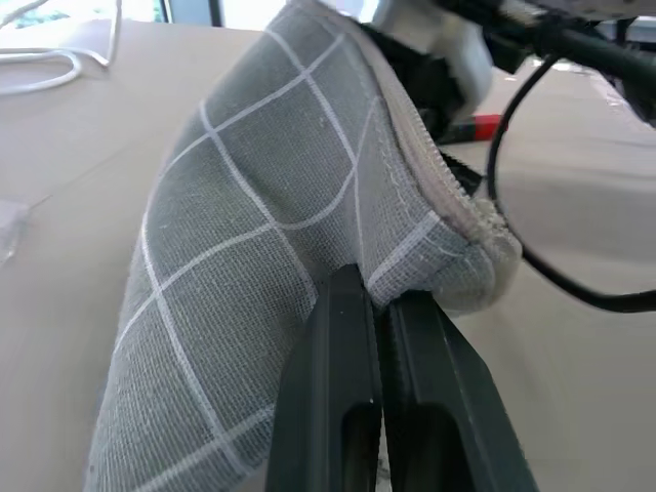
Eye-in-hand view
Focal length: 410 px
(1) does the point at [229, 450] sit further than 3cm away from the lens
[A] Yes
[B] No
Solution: A
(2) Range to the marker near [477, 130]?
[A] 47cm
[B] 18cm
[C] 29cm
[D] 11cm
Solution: C
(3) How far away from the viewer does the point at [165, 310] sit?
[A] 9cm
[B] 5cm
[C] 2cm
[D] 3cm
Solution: A
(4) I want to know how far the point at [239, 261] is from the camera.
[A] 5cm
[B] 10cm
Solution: B
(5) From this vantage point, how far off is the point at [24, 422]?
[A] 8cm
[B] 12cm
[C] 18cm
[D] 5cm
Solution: B
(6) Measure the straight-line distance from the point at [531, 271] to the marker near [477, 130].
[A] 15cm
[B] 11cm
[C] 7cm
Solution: A
